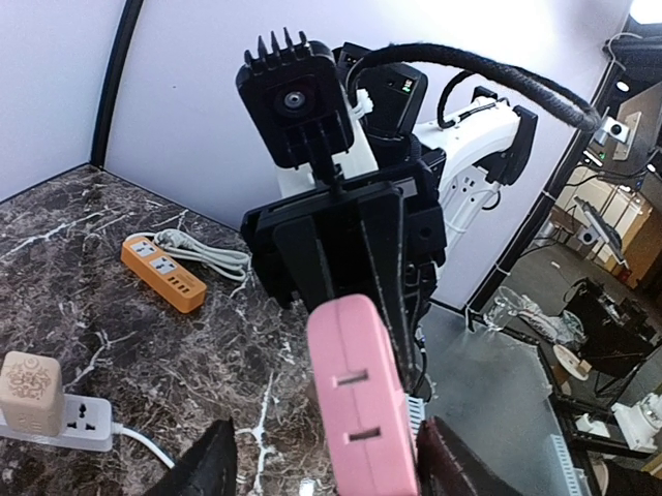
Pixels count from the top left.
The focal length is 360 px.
Seen from the gripper's frame, the fingertips reach the pink plug at <362, 398> by moving 6 millimeters to the right, 29 millimeters up and 11 millimeters back.
Measured left/right from the fingertips, the beige adapter at <30, 390> sits 247 millimeters to the left.
Along the tool axis, the beige adapter at <30, 390> sits beyond the tool tip by 81 millimeters.
